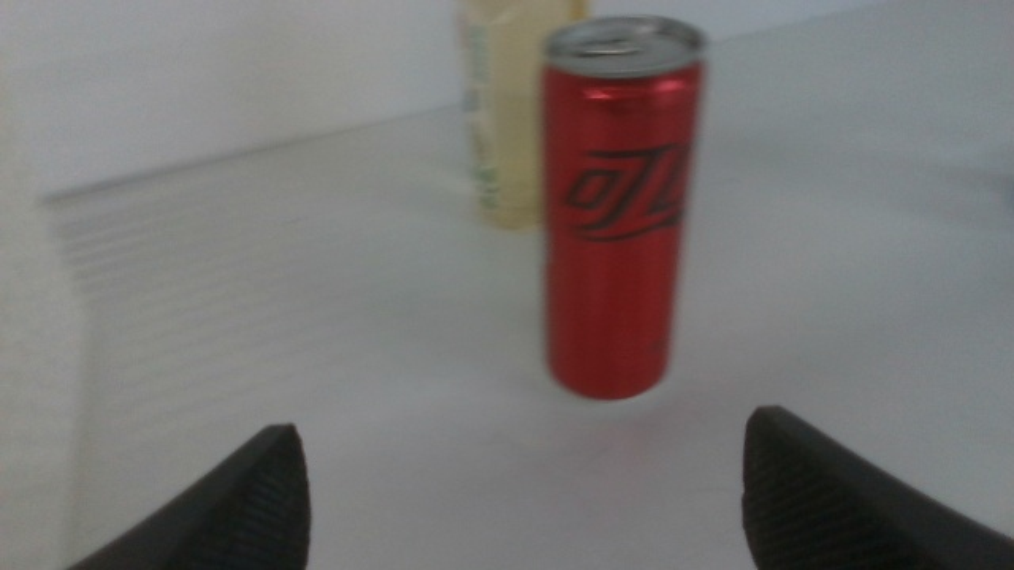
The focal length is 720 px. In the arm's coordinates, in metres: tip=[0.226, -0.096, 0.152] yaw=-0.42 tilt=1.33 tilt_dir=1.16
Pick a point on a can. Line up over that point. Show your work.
Can: pixel (623, 206)
Going straight down, the gripper lands: below the picture
Gap right in the picture ≈ 0.034 m
Gap up in the picture ≈ 0.131 m
Picture right, in the arm's axes = (cos(yaw), sin(yaw)) = (cos(-0.42), sin(-0.42)) = (0.913, -0.408)
Picture up, in the arm's axes = (-sin(yaw), cos(yaw)) = (0.408, 0.913)
Move = gap right × picture right + gap up × picture up = 0.034 × (0.913, -0.408) + 0.131 × (0.408, 0.913) = (0.084, 0.106) m
New position = tip + move = (0.226, -0.096) + (0.084, 0.106) = (0.310, 0.010) m
Length of the move = √(0.084² + 0.106²) = 0.135 m
Lined up already (within 0.02 m)? 0.135 ≥ 0.02, so no
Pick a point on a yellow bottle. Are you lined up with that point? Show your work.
Yellow bottle: pixel (506, 129)
Going straight down, the gripper lands: below the picture
Gap right in the picture ≈ -0.004 m
Gap up in the picture ≈ 0.287 m
Picture right, in the arm's axes = (cos(yaw), sin(yaw)) = (cos(-0.42), sin(-0.42)) = (0.913, -0.408)
Picture up, in the arm's axes = (-sin(yaw), cos(yaw)) = (0.408, 0.913)
Move = gap right × picture right + gap up × picture up = -0.004 × (0.913, -0.408) + 0.287 × (0.408, 0.913) = (0.113, 0.264) m
New position = tip + move = (0.226, -0.096) + (0.113, 0.264) = (0.339, 0.168) m
Length of the move = √(0.113² + 0.264²) = 0.287 m
Lined up (within 0.02 m)? 0.287 ≥ 0.02, so no
